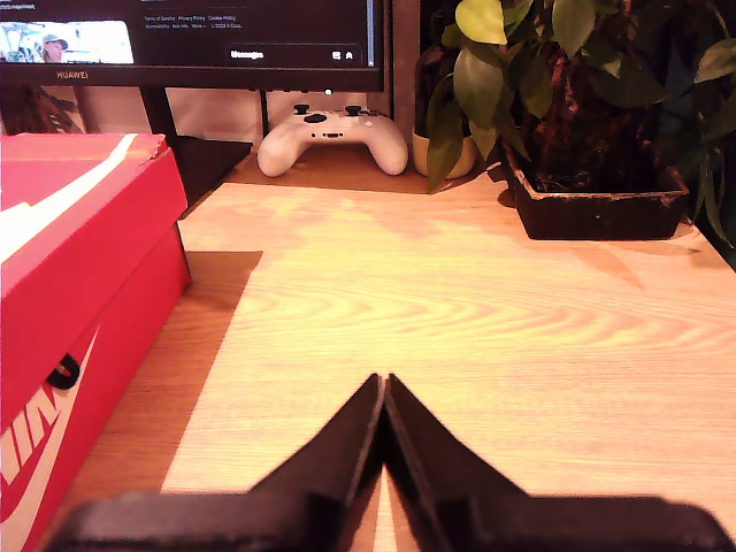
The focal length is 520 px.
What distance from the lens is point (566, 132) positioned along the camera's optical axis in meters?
0.444

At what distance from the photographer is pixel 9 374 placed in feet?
0.657

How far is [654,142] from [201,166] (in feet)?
1.452

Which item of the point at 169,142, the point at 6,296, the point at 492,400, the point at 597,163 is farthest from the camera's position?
the point at 169,142

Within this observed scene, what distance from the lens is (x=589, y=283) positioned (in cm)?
37.9

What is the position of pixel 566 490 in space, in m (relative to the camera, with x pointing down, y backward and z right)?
(0.101, -0.246, 0.090)

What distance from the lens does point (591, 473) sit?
253 mm

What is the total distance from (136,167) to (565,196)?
0.982ft

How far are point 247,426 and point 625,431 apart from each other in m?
0.198

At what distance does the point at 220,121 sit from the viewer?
613mm

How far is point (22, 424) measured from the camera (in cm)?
21.2

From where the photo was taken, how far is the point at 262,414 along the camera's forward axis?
0.289 meters

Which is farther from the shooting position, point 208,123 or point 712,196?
point 208,123

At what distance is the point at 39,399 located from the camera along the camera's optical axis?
0.730ft

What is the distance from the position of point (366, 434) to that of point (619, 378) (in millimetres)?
250

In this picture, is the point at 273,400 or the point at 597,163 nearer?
the point at 273,400

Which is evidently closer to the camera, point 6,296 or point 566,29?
point 6,296

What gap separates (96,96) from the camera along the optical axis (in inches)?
24.40

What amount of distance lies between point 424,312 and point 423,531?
279 millimetres

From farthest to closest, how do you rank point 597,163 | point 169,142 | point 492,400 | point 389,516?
point 169,142, point 597,163, point 492,400, point 389,516

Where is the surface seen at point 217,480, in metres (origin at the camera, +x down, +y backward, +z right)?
(0.100, -0.257, -0.077)

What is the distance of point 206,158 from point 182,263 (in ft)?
0.810

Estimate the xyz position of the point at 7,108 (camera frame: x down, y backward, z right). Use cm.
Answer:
(-18.9, -59.1, -41.4)
